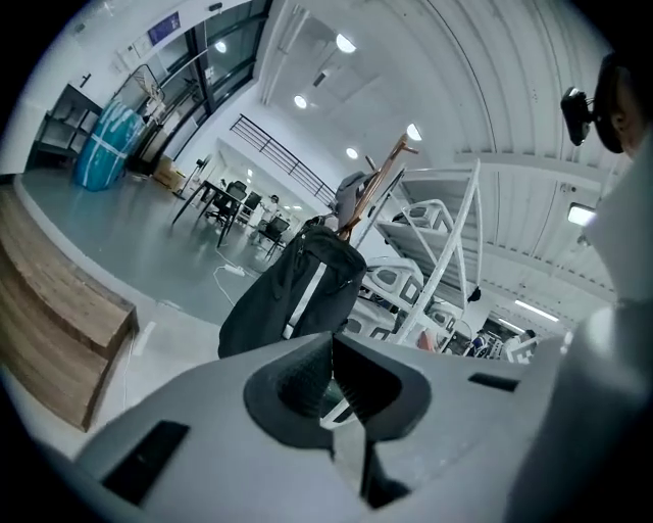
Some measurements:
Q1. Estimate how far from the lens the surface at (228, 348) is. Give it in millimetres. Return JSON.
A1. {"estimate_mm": 340}

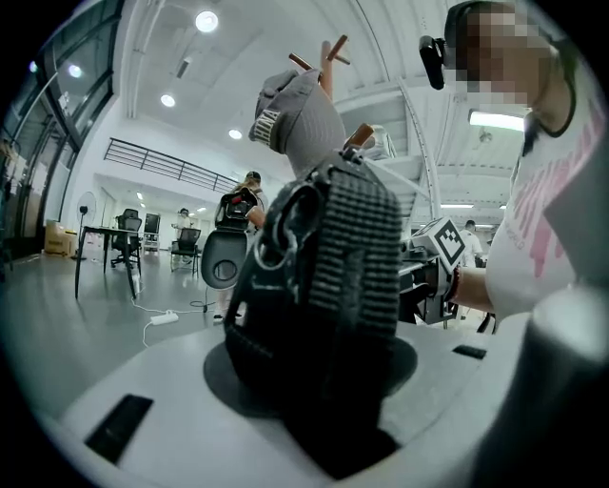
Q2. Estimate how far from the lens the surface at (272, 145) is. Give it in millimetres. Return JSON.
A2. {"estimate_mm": 186}

